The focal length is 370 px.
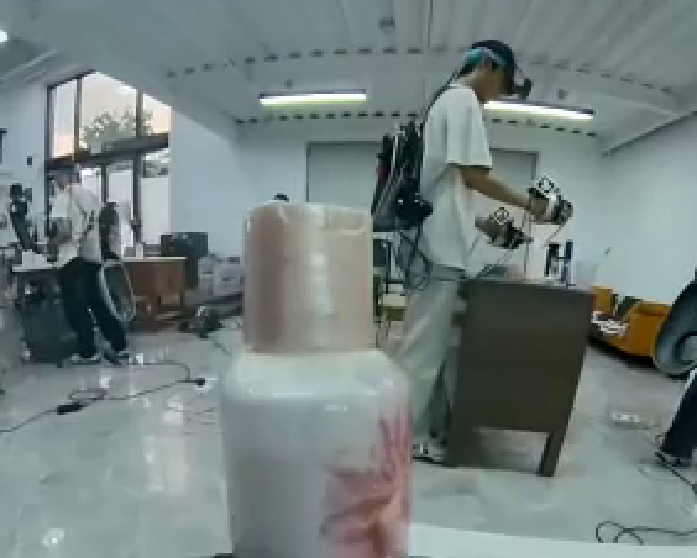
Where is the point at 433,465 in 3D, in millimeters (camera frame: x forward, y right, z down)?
(1348, 355, 731)

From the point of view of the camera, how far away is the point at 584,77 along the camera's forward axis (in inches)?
139.18

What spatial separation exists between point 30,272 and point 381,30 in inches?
140.52

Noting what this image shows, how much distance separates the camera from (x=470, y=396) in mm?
1310

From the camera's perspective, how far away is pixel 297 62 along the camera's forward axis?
3963 mm

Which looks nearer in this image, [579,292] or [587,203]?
[579,292]

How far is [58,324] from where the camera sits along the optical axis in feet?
8.149

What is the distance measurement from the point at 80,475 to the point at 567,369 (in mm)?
1882

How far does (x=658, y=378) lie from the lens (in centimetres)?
283.9

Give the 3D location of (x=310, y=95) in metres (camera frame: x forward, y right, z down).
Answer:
(4.091, -0.396, -2.049)

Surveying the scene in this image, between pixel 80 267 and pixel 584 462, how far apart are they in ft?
10.571

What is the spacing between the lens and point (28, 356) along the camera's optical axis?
2.337m

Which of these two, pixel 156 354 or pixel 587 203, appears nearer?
pixel 156 354

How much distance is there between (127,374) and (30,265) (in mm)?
1187

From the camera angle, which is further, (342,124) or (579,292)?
(342,124)

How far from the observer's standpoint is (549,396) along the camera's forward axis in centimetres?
125.4

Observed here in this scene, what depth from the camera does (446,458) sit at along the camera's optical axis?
1.342 m

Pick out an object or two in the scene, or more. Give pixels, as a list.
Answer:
- bottle [317,524]
